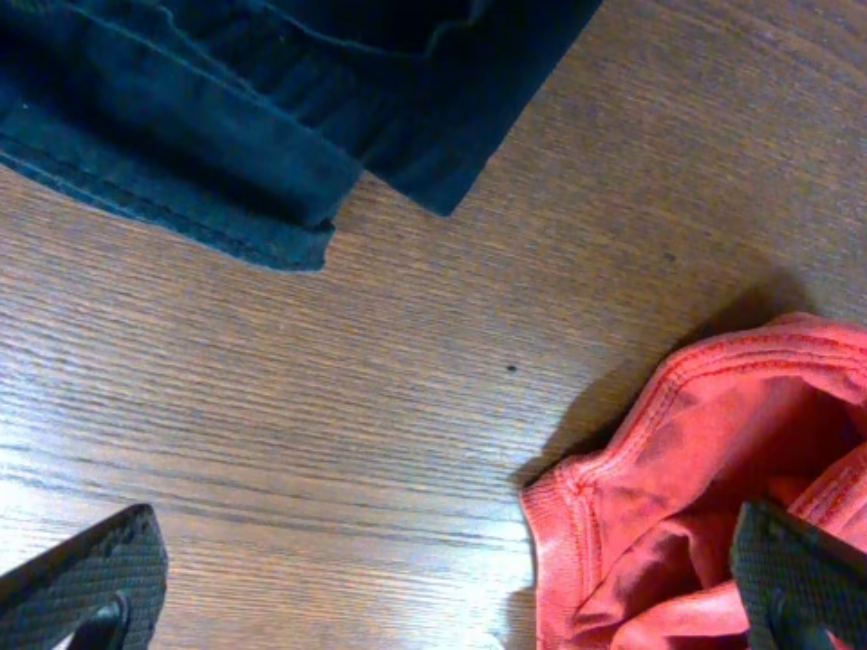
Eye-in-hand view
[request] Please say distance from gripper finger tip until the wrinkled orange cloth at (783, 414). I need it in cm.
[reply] 12.8
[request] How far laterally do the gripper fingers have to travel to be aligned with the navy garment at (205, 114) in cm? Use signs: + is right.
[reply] -4.2
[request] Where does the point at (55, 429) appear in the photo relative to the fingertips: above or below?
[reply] Above
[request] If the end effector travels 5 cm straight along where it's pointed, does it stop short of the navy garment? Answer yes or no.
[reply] No
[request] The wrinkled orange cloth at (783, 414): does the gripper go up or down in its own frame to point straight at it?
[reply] down
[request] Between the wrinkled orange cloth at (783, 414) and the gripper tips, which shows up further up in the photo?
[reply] The wrinkled orange cloth at (783, 414)
